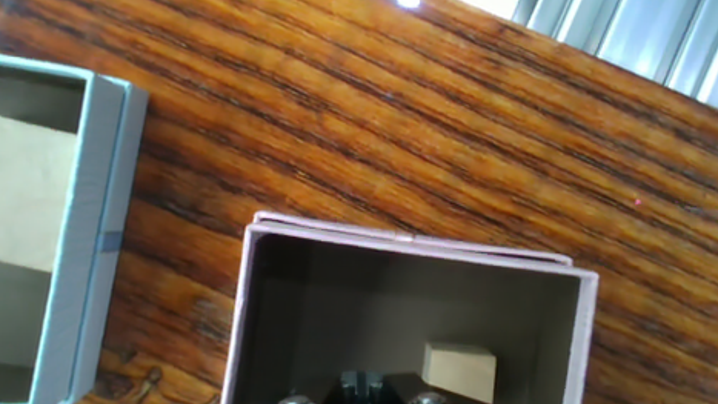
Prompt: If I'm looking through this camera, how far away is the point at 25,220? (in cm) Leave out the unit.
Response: 29.0

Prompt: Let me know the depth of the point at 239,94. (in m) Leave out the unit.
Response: 0.356

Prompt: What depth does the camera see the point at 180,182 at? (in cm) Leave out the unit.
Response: 35.6

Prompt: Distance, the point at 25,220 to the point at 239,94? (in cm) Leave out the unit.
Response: 11.8

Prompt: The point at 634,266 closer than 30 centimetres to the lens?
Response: No

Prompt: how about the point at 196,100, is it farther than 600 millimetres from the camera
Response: No

